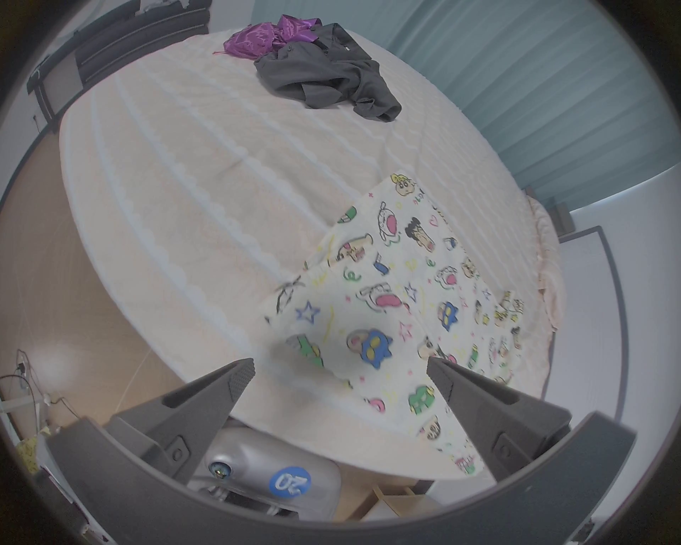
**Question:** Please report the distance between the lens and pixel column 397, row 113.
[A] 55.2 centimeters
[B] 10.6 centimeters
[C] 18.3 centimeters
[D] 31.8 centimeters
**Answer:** [D]

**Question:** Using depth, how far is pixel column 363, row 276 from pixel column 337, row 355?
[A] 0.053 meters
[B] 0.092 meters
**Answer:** [B]

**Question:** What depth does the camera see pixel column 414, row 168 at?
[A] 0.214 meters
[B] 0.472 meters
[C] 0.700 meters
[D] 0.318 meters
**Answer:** [D]

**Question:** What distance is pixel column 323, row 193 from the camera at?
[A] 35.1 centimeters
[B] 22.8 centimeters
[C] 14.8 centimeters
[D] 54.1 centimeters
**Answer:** [B]

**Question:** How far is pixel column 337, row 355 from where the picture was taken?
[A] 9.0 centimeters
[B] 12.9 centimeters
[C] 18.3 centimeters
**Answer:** [C]

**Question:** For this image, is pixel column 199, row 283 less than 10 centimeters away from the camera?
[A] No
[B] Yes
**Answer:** [A]

